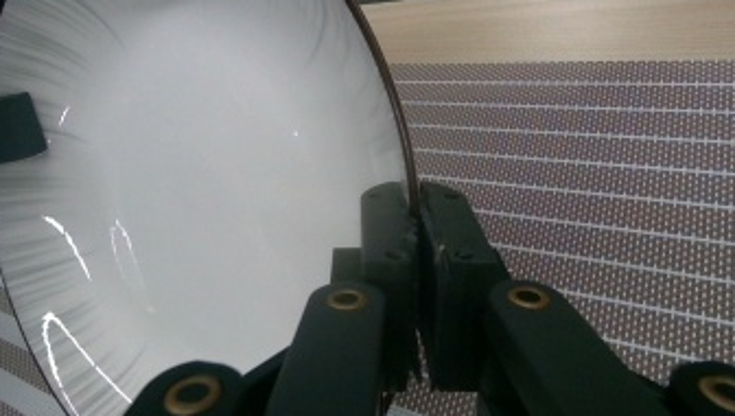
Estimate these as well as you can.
### The point at 506,305 — depth? [millimeters] A rough figure will do. Number only.
69

### Work out how far the point at 165,296 is from the camera's viewpoint. [millimeters] A rough figure will do. Number only.
180

### Please tell me the depth of the point at 318,209 as seen from the camera. [millimeters] A rough figure will do. Number only.
149

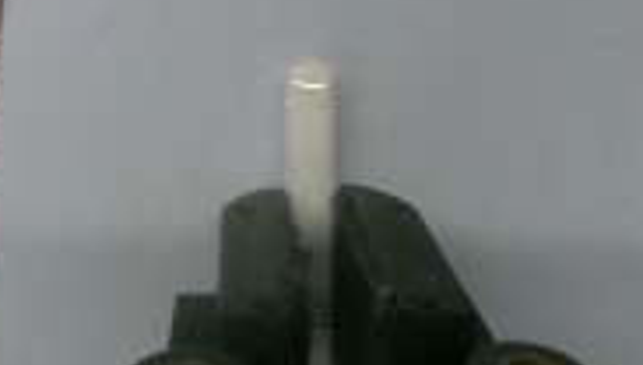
### The point at 363,57 — depth? [millimeters] A rough figure will do. Number only.
114

### Work out how far the point at 65,331 is from the camera's viewpoint. [millimeters] A rough figure will do. Number only.
110

### Please tell me the depth of the point at 641,243 as seen from the camera. [millimeters] A rough figure will do. Number only.
112

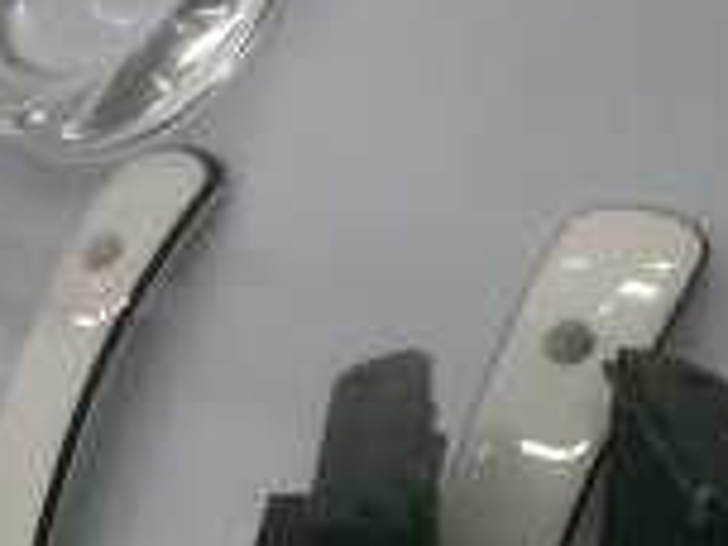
### The point at 639,443 — depth? [millimeters] A rough figure will do. Number only.
84

### Work out how far the point at 380,308 is from the camera's viewpoint. [millimeters] A rough figure will do. Number only.
136

### Please tell me the depth of the point at 399,514 as seen from the camera. [millimeters] A rough figure will do. Number only.
75

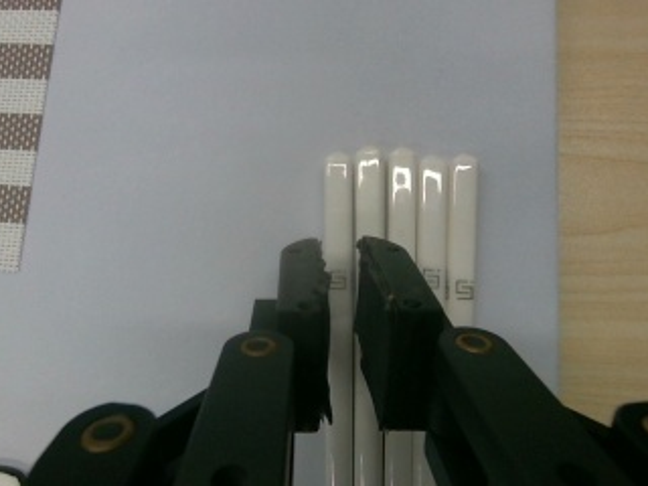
### The point at 412,416 — depth? [millimeters] A rough figure will do. Number only.
76

### Work out how far the point at 86,237 is from the camera's viewpoint. [millimeters] A rough figure will do. Number only.
126

### Please tell me the depth of the point at 361,237 as seen from the camera. [millimeters] A rough figure will do. Number only.
115

